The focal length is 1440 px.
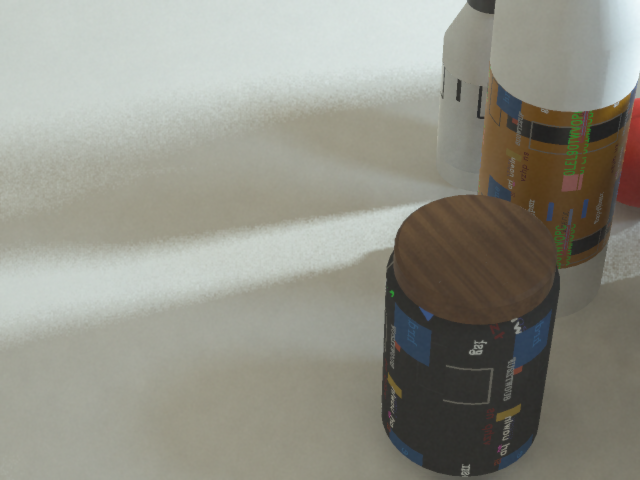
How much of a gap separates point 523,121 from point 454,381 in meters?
0.140

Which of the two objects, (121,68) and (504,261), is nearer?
(504,261)

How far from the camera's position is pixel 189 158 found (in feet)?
3.016

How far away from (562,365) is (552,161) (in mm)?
123

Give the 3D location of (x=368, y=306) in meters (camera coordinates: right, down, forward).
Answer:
(0.028, 0.038, 0.824)

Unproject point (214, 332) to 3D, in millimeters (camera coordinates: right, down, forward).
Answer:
(-59, 52, 810)

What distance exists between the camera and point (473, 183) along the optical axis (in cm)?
89.0

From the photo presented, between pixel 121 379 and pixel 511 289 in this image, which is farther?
pixel 121 379

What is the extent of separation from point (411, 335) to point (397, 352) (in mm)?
22

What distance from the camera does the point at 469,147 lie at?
34.31 inches

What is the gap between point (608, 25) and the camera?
684 millimetres

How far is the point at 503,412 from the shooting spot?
2.292ft

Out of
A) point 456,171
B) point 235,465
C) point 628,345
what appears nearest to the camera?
point 235,465

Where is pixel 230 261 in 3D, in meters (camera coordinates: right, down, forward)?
(-0.053, 0.013, 0.851)

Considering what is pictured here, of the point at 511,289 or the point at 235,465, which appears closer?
the point at 511,289

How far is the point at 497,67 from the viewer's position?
0.725m

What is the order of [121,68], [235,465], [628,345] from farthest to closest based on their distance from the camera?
[121,68] > [628,345] > [235,465]

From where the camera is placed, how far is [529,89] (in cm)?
71.1

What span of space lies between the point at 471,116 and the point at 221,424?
9.51 inches

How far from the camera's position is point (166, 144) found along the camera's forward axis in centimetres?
93.0

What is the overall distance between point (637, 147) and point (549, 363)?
14.5cm

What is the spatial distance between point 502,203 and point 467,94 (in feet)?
0.540

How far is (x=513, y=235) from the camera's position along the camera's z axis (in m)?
0.679
